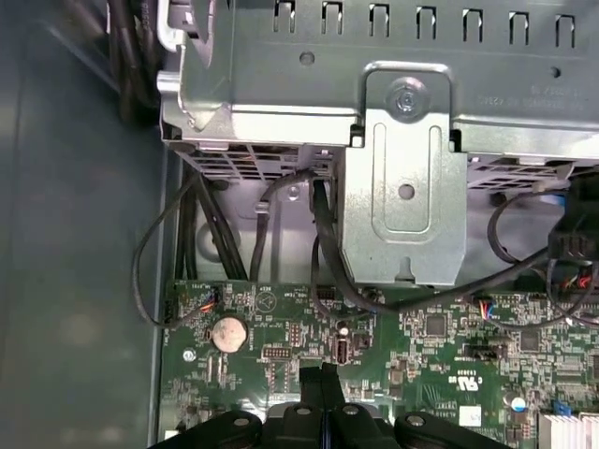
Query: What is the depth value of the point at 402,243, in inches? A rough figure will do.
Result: 6
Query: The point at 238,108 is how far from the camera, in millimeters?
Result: 145
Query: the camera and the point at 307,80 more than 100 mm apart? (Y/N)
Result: Y
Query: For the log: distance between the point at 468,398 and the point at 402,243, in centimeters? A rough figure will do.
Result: 14
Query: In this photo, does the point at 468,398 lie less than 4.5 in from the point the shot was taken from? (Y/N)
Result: N
